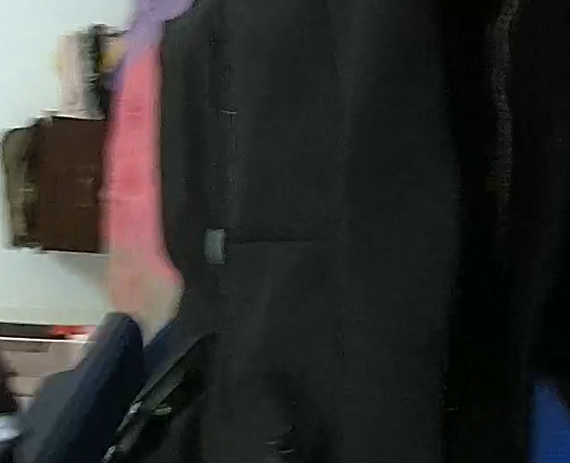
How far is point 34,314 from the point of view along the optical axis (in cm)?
192.4

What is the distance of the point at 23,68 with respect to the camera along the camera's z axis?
70.94 inches

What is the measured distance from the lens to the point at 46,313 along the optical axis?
193.2 centimetres

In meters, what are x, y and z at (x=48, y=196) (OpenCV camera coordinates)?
(-0.725, -0.093, 1.524)

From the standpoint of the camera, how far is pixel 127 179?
0.603 meters

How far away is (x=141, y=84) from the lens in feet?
1.896

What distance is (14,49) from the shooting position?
69.98 inches

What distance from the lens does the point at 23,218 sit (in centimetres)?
159.1

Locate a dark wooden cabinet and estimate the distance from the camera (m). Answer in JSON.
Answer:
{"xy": [57, 184], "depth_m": 1.529}

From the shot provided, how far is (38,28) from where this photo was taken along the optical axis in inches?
71.44

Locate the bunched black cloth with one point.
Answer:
(392, 188)

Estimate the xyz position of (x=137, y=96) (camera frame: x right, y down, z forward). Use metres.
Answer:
(-0.173, -0.154, 0.595)
